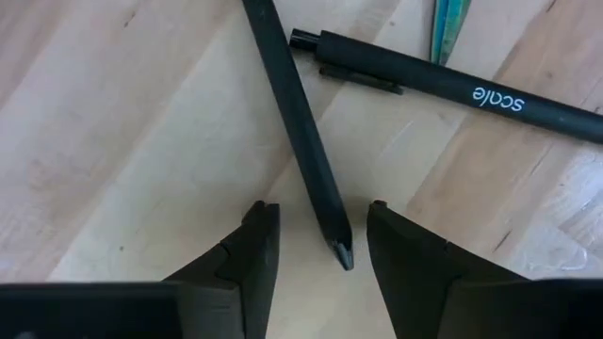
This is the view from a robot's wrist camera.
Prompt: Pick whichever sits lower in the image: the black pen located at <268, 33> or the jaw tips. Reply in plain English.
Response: The jaw tips are lower in the image.

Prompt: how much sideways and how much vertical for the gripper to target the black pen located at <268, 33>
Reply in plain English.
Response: Move 2.1cm to the left and 6.2cm up to align with the black pen located at <268, 33>.

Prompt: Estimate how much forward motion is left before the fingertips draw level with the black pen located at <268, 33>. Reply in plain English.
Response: 1.6cm forward.

